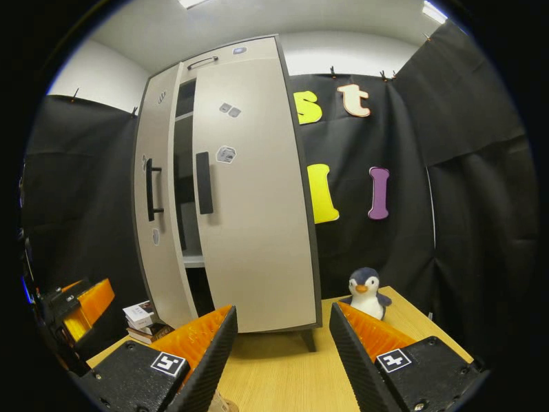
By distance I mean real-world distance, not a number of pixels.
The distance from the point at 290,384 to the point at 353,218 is 82.4 cm.
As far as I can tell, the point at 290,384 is 28.8 cm from the camera.
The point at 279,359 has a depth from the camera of 40.0 cm.
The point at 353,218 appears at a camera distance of 93.4 cm.
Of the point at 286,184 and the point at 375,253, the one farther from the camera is the point at 375,253.
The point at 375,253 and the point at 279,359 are 74.9 cm apart.
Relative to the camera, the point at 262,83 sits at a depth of 46.2 cm.
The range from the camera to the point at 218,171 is 44.9 cm.
